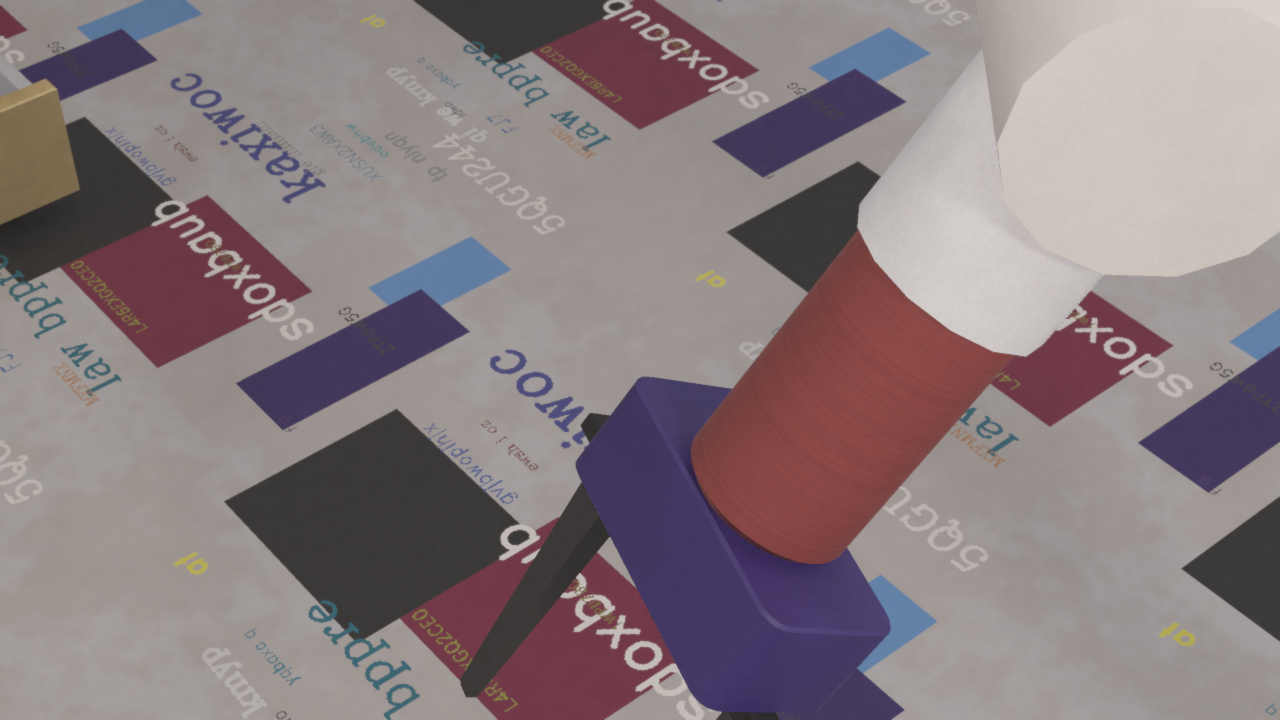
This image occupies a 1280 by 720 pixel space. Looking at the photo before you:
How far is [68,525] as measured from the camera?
99.7 centimetres

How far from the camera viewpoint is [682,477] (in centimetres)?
52.5

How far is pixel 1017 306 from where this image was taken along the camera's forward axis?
1.542 feet

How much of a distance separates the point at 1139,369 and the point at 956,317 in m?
0.63

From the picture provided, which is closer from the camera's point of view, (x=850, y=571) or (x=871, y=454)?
(x=871, y=454)

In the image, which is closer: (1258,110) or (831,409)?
(1258,110)

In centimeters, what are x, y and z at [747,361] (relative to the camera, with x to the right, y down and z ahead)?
(5.5, 0.1, 108.1)

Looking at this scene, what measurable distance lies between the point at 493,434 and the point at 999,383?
256mm

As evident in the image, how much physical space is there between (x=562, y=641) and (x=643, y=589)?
421 millimetres

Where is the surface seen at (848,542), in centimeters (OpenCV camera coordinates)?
(5.1, 4.5, 52.2)

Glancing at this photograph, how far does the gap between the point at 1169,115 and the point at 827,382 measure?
10.5 centimetres

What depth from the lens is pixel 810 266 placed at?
1.14 m

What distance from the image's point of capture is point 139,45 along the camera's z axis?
128.9 centimetres

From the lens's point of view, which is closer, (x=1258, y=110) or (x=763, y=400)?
(x=1258, y=110)

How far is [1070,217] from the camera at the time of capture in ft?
1.47

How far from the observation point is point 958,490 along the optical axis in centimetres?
101.4

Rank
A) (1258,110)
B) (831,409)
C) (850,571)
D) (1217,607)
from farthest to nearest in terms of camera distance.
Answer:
(1217,607) > (850,571) > (831,409) > (1258,110)

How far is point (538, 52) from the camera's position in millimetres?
1284

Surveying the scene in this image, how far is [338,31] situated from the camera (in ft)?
4.26

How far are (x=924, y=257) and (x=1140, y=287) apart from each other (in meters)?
0.68

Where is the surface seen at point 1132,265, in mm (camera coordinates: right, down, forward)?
(106, -20, 456)

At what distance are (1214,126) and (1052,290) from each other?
2.22 inches

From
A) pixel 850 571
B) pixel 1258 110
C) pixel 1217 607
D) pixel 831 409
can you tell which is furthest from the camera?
pixel 1217 607
